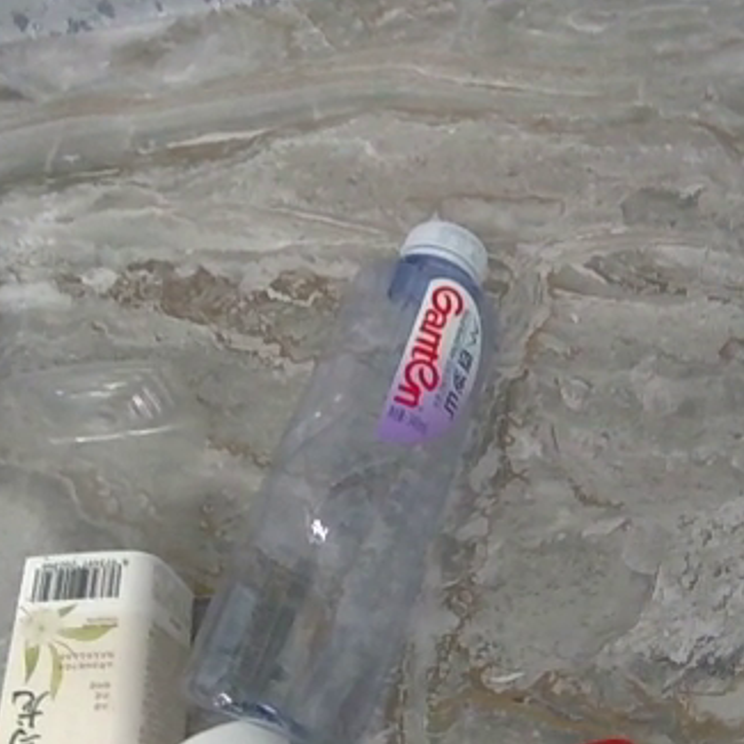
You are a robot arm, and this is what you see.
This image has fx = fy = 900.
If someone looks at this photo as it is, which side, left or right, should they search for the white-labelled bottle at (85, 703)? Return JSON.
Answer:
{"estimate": "left"}
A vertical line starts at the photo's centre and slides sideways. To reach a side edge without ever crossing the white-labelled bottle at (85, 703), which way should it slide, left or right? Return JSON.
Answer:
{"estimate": "right"}
